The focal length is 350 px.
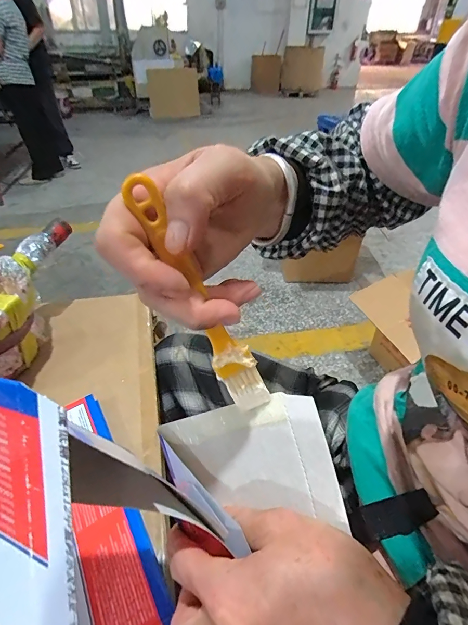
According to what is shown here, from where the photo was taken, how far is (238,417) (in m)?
0.218

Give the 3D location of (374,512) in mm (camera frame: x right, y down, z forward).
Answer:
(103, 147, 253)

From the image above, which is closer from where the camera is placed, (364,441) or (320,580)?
(320,580)

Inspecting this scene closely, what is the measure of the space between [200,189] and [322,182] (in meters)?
0.145

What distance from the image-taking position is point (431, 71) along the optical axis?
25.2 cm

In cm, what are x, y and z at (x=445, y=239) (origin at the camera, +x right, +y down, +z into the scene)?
(11.2, -3.8, 19.1)

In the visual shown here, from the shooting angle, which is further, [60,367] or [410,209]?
[60,367]

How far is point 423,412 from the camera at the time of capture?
0.248 m

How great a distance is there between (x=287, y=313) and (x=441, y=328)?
162.8cm

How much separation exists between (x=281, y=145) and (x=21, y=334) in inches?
14.29

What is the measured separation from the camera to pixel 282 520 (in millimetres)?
176

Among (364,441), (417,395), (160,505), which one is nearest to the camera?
(160,505)

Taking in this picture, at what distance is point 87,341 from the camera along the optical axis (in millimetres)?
504

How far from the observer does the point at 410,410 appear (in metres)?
0.256

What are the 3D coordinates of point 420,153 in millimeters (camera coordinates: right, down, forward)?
(132, -113, 260)

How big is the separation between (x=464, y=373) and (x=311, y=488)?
10.0 cm

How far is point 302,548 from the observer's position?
0.157 m

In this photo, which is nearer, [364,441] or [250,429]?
[250,429]

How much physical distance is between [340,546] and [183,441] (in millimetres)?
109

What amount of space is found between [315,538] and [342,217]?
0.756 ft

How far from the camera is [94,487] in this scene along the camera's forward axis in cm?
16.6

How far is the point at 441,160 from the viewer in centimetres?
25.0

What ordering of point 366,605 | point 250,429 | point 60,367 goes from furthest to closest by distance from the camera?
point 60,367 > point 250,429 > point 366,605
